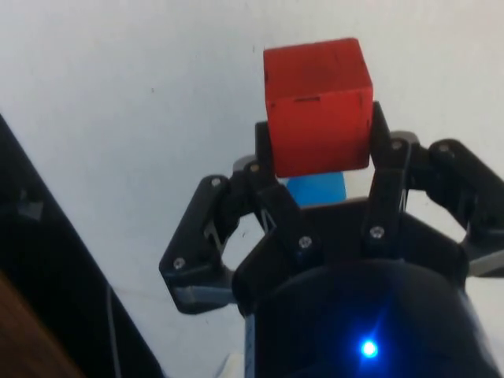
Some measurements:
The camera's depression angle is 50 degrees.
